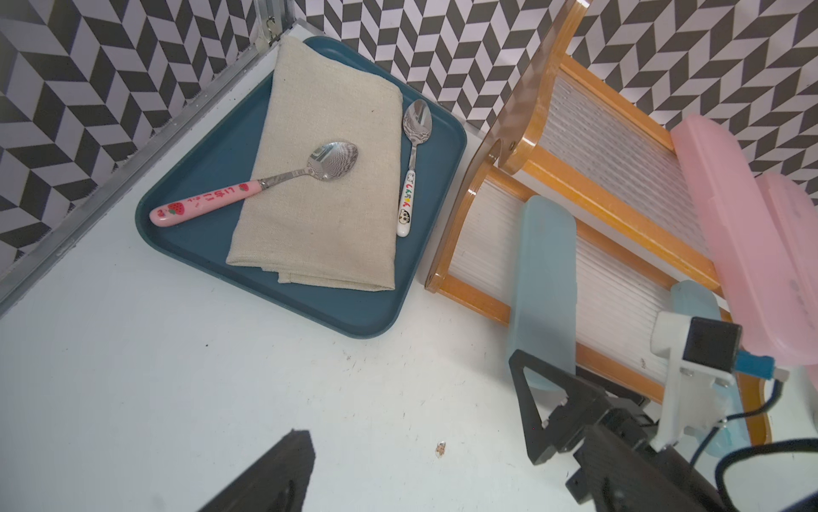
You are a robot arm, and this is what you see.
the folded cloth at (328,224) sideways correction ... 109mm to the left
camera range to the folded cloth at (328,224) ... 297mm
